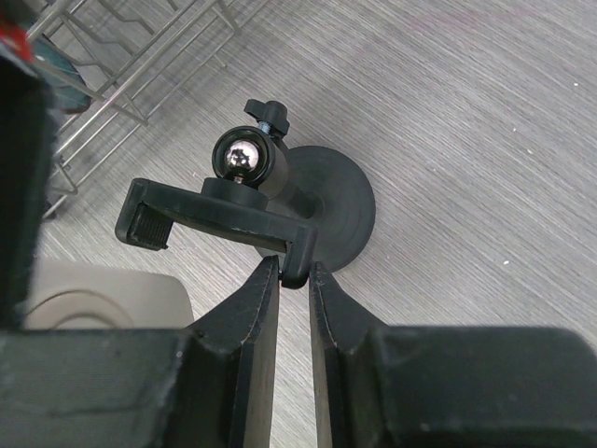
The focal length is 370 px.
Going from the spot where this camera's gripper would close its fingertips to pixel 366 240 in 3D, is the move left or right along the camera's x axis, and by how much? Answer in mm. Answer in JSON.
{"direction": "right", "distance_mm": 58}

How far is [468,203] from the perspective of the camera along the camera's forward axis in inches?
11.65

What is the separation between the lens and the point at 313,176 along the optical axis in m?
0.31

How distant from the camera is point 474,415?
29 millimetres

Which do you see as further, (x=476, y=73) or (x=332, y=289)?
(x=476, y=73)

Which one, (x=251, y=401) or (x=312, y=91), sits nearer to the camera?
(x=251, y=401)

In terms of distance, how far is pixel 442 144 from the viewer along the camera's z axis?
0.995 feet

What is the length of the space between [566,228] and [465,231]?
74 mm

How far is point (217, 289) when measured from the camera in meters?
0.33

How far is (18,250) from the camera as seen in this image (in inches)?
2.41

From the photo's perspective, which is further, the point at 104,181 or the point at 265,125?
the point at 104,181

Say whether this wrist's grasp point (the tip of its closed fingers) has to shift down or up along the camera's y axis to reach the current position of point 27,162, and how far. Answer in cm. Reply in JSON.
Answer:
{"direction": "up", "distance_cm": 2.9}

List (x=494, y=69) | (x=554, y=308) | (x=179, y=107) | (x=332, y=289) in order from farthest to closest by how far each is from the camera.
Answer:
(x=179, y=107)
(x=494, y=69)
(x=554, y=308)
(x=332, y=289)

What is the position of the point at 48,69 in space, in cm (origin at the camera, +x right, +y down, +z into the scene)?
(-21.1, -12.9, 30.3)

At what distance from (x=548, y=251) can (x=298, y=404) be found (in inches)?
9.29

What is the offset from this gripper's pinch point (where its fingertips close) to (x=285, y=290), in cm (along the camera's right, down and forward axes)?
(-0.9, 4.0, 16.8)

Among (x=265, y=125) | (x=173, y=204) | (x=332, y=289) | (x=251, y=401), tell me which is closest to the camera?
(x=251, y=401)

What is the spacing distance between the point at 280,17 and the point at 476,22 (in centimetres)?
17.2

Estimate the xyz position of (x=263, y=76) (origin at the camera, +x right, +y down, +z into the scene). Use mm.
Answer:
(-34, -137, 337)

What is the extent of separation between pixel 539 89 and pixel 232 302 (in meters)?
0.32

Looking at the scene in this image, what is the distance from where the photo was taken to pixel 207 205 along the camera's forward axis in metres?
0.13

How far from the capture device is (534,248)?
28.4 centimetres

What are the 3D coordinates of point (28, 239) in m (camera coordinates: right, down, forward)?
(-0.047, 0.003, 0.062)

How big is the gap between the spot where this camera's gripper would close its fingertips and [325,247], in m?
0.16

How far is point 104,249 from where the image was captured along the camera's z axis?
35.3 cm

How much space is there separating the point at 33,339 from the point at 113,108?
15.19 inches

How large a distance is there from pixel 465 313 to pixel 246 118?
25.2 centimetres
